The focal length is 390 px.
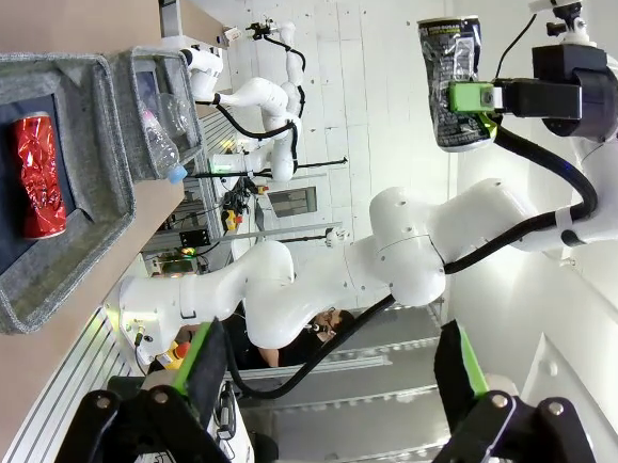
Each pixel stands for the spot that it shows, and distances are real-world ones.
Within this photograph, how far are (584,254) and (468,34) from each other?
214.8 centimetres

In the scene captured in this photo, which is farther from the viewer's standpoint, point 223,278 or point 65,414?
point 223,278

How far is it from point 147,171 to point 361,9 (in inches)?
123.02

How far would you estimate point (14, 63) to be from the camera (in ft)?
0.794

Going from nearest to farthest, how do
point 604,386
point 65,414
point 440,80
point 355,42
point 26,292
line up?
1. point 440,80
2. point 26,292
3. point 65,414
4. point 604,386
5. point 355,42

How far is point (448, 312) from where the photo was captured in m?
3.926

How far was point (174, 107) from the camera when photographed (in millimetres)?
768

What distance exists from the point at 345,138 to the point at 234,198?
65.92 inches

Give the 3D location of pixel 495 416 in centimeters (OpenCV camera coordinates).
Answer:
(4.8, 4.7, 8.3)

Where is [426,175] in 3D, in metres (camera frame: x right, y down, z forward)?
(1.130, -0.542, 3.596)

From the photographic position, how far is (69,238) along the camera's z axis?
42.3 centimetres

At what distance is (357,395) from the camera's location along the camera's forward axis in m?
3.306

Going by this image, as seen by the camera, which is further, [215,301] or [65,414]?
[215,301]

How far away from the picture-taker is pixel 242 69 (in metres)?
3.077

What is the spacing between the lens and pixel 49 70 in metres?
0.361

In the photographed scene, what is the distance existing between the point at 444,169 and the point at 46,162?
364.5 cm

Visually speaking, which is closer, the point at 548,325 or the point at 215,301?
the point at 215,301

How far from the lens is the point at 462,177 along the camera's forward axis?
341.7 cm

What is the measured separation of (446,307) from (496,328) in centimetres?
110.3

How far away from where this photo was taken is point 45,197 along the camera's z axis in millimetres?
329

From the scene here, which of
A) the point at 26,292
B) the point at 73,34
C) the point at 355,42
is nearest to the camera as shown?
the point at 26,292

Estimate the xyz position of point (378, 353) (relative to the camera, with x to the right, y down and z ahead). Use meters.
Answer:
(0.695, 1.223, 3.711)

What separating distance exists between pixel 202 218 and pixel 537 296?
7.301ft
